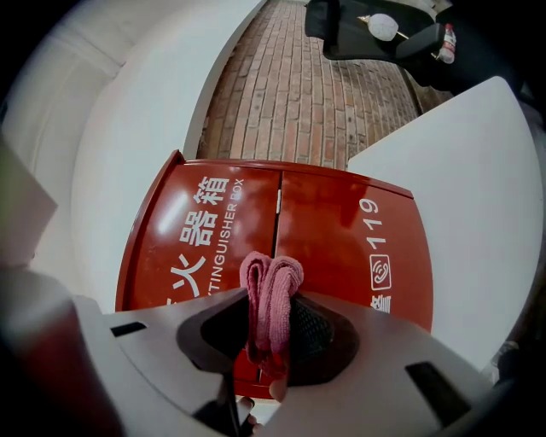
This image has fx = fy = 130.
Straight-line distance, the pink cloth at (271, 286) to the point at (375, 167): 48 centimeters.
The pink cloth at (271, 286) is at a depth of 9 centimeters.
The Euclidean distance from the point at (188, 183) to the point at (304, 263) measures 20 centimeters.
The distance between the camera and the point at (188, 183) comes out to 17 centimeters.
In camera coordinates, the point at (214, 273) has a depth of 13 centimeters.
